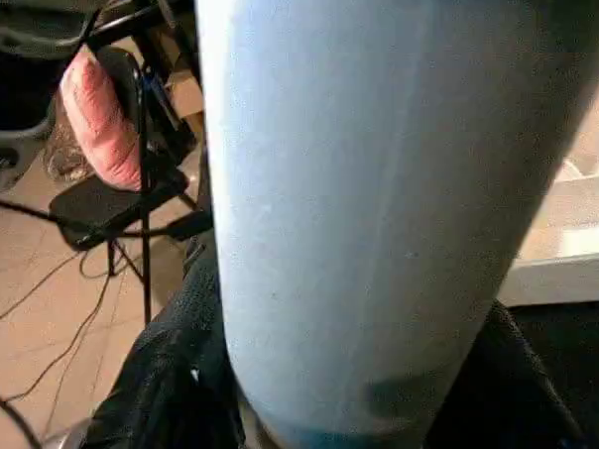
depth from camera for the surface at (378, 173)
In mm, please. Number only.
43
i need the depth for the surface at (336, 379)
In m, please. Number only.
0.061
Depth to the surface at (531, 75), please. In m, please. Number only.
0.038
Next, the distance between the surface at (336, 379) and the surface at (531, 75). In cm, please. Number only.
4.8
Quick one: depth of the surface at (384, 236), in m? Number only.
0.047
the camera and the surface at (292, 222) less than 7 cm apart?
Yes
